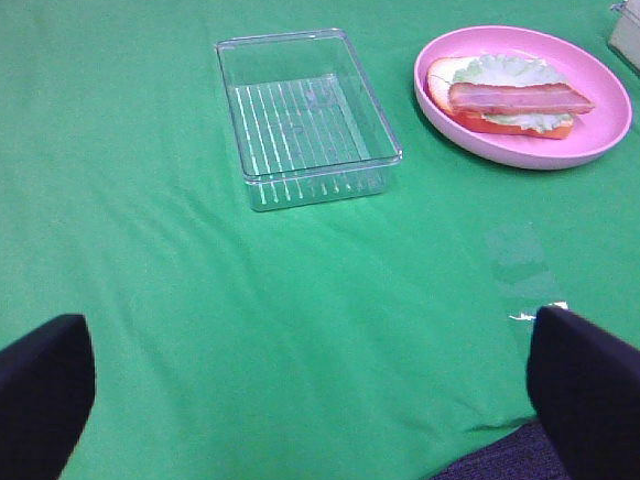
Need the farther of point (550, 162) and point (621, 445) from the camera. Use a full sentence.

From the camera's viewpoint, the farther of point (550, 162) and point (621, 445) is point (550, 162).

What distance separates point (123, 161) from the camera (inches)? Use a full sentence.

Point (123, 161) lies at roughly 19.3 inches from the camera.

Depth-wise, how much farther is point (213, 145) than point (586, 381) (inches)? Use a full sentence.

In this image, point (213, 145) is behind point (586, 381) by roughly 16.0 inches.

Say how far point (384, 216) is from point (550, 162). I need it in inches. Use a full sentence.

The distance separating point (384, 216) and point (550, 162) is roughly 6.3 inches.

distance from camera to point (438, 121) (inches)? Use a full sentence.

Point (438, 121) appears at a camera distance of 20.3 inches.

Now find how far point (123, 161) is from point (213, 145). I need it in inches. Use a full sentence.

Measured point to point, point (213, 145) and point (123, 161) are 3.2 inches apart.

